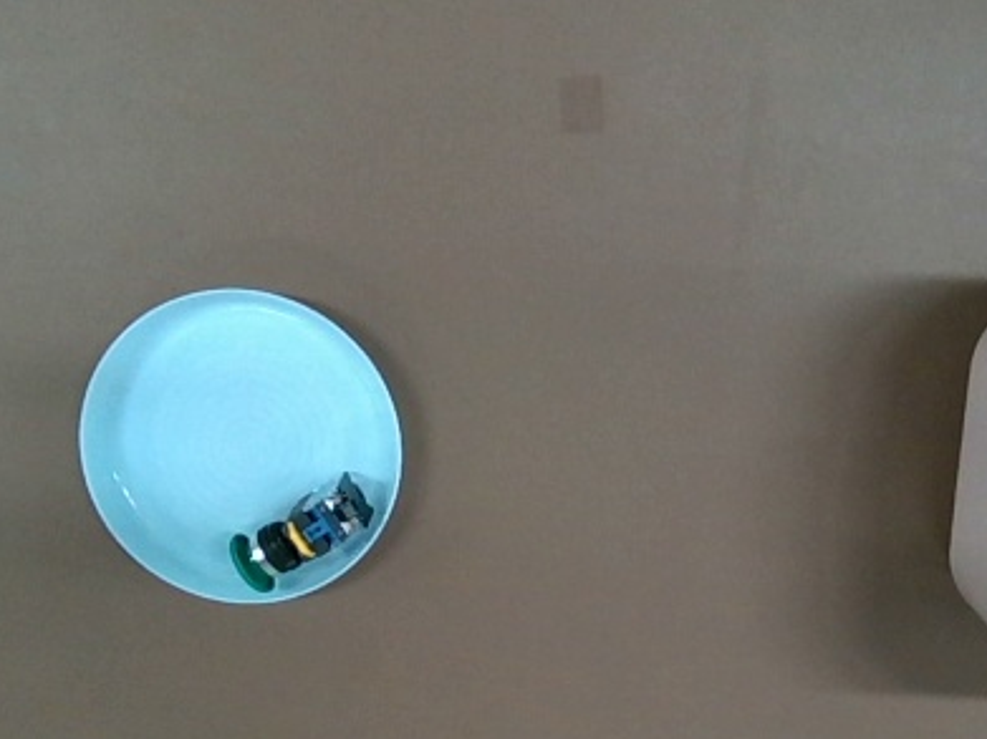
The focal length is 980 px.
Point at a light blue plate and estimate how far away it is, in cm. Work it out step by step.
Location: (233, 402)
Opposite edges: (82, 446), (400, 446)
Size in the image = 400 - 82 = 318 px
True size ≈ 18.5 cm
Distance = focal length * true size / size in the image = 980 * 18.5 / 318 = 57.0 cm
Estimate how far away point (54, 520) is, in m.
0.588
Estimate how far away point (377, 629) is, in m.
0.600
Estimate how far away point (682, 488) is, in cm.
58.1
